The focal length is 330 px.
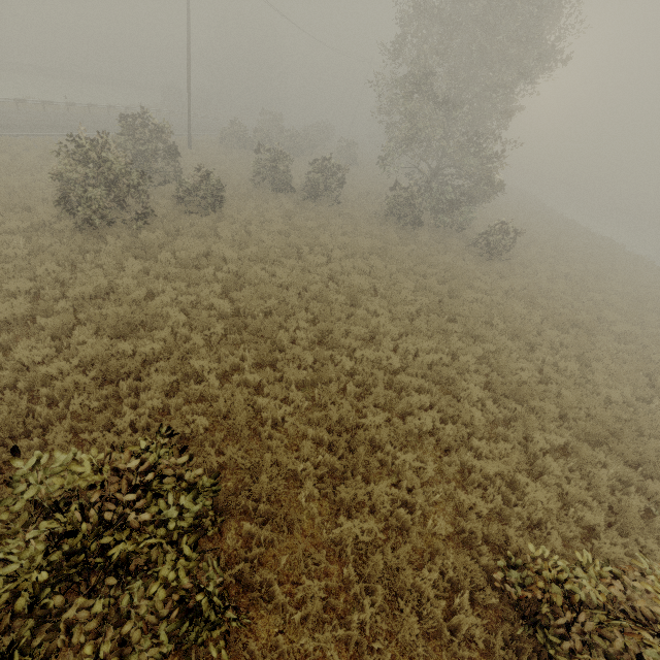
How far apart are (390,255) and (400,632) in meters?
14.5

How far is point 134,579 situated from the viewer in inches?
124

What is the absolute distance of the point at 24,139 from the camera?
18.9 m

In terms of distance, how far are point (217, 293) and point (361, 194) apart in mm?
18298

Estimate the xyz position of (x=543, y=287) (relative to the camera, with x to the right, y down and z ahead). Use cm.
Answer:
(1139, -228, 1756)

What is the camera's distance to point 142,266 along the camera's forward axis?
11148 mm

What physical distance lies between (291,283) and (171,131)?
1109 centimetres

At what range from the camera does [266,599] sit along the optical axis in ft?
15.8

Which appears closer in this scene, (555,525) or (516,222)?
(555,525)

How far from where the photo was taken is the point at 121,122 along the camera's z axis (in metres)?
16.0

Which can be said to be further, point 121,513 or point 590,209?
point 590,209

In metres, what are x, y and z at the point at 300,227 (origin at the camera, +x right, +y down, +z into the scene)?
(-1.48, -5.16, 16.59)

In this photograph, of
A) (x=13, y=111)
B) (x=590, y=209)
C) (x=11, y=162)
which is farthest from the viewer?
(x=590, y=209)

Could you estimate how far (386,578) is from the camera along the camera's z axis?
211 inches

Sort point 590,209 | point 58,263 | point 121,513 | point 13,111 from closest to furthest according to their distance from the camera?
point 121,513 < point 58,263 < point 13,111 < point 590,209

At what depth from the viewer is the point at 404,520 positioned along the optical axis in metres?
5.97

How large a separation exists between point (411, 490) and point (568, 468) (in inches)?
167

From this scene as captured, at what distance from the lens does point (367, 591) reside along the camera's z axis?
5152 mm

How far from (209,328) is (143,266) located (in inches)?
160

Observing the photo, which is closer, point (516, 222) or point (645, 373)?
point (645, 373)

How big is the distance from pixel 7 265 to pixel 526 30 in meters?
23.3

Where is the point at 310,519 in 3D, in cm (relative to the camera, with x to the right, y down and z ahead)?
(-34, 336, 587)

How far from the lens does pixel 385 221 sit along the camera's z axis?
20938 mm
